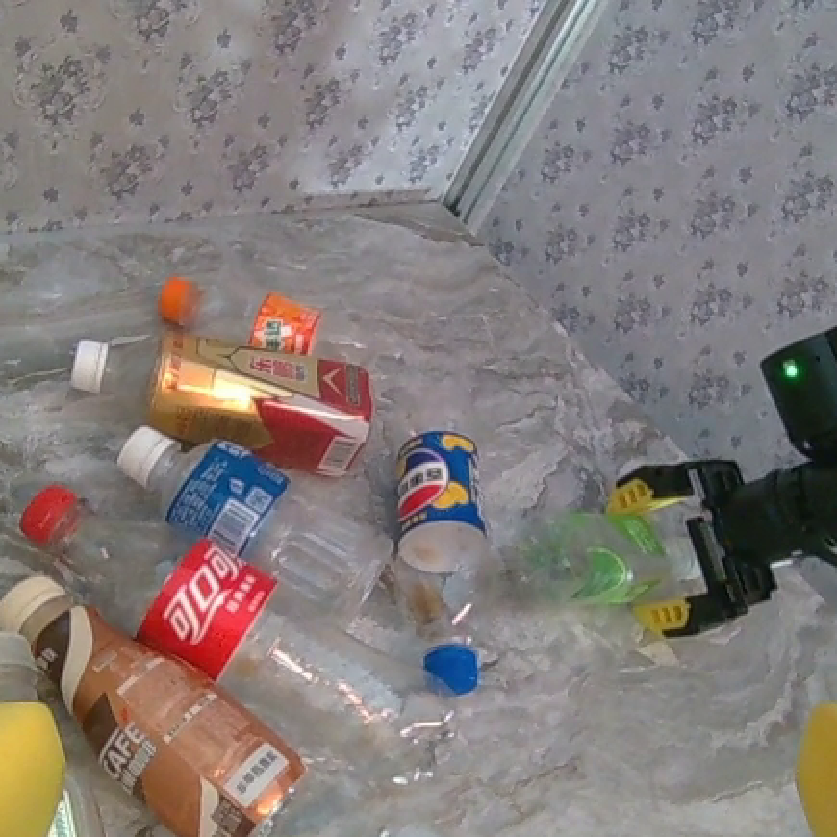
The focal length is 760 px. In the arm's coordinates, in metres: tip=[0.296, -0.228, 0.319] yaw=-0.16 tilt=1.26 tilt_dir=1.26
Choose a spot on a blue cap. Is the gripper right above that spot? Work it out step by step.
Blue cap: pixel (453, 664)
Where the gripper would land: below the picture
Gap right in the picture ≈ 0.132 m
Gap up in the picture ≈ 0.177 m
Picture right, in the arm's axes = (cos(yaw), sin(yaw)) = (cos(-0.16), sin(-0.16)) = (0.987, -0.159)
Picture up, in the arm's axes = (-sin(yaw), cos(yaw)) = (0.159, 0.987)
Move = gap right × picture right + gap up × picture up = 0.132 × (0.987, -0.159) + 0.177 × (0.159, 0.987) = (0.158, 0.154) m
Target = tip + move = (0.296, -0.228) + (0.158, 0.154) = (0.454, -0.074) m
Distance to move = √(0.158² + 0.154²) = 0.221 m
Lined up (within 0.02 m)? 0.221 ≥ 0.02, so no
